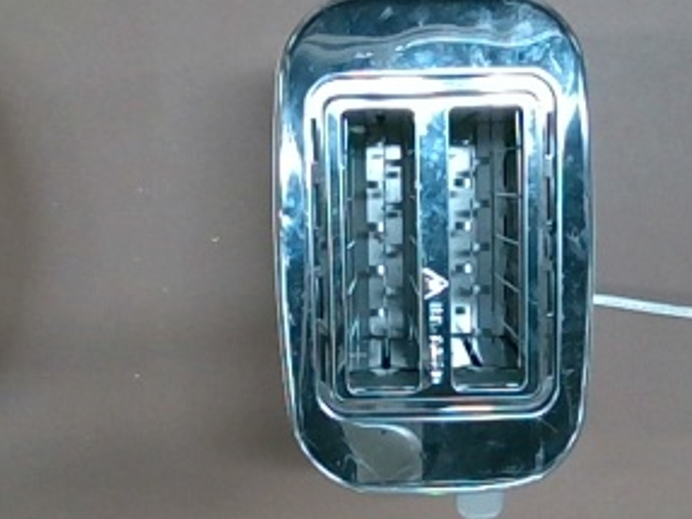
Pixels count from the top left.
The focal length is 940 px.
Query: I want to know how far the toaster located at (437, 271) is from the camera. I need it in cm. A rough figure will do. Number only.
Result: 46
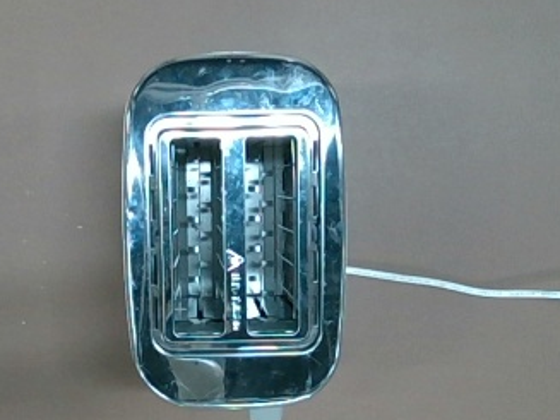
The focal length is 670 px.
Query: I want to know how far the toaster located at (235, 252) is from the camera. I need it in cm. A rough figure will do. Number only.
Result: 47
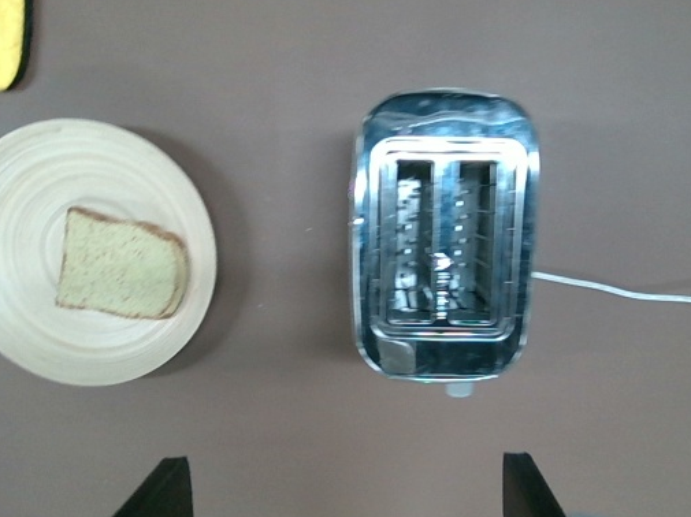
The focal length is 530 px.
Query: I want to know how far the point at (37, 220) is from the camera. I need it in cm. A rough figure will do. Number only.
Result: 65
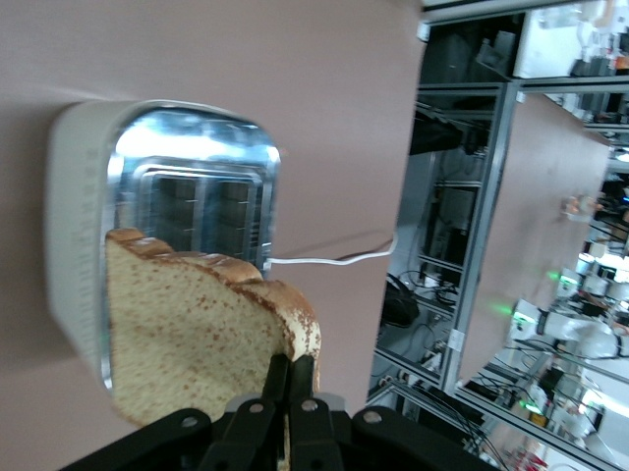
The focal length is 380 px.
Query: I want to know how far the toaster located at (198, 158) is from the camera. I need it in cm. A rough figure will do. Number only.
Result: 29
